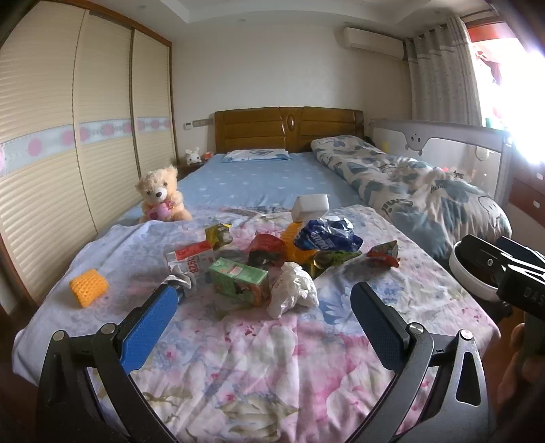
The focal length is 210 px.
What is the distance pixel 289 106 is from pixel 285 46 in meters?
0.833

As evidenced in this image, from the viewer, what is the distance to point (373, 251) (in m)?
0.344

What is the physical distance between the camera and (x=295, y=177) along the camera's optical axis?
51.75 inches

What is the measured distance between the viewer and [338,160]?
4.594ft

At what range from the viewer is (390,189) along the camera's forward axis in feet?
2.170

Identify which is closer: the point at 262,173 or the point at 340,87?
the point at 262,173

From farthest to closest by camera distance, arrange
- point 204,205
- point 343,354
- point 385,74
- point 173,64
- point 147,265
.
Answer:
1. point 173,64
2. point 385,74
3. point 204,205
4. point 147,265
5. point 343,354

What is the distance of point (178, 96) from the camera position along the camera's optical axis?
7.172 ft

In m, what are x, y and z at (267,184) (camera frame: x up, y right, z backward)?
(0.218, 0.029, -1.166)

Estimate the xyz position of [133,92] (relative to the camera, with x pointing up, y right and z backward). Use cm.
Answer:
(128.0, -126.0, -146.9)

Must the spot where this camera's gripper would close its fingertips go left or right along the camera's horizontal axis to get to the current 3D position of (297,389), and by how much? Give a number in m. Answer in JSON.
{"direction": "right", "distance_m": 0.036}

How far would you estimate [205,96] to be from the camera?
2.181 m

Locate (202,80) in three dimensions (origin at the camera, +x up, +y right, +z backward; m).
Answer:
(1.779, -0.746, -2.089)

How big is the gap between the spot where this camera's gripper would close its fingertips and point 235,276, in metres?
0.164

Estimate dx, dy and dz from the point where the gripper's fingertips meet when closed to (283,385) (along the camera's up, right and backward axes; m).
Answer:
(-0.134, 0.022, -0.041)

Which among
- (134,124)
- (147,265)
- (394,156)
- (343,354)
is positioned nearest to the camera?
(343,354)

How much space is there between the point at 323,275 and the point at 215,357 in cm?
21.4

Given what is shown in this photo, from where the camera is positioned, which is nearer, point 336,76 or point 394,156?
point 394,156

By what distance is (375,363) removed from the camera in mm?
175

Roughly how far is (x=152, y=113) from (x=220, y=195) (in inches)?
66.41

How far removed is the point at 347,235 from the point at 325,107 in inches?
93.18

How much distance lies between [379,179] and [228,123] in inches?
76.99

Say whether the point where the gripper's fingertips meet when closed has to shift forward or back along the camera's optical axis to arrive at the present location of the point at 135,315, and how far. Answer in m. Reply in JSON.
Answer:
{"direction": "back", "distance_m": 0.058}

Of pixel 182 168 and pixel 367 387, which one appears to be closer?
pixel 367 387

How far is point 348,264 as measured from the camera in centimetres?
35.3

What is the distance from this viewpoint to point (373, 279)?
0.306 metres

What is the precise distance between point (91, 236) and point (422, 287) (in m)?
1.772
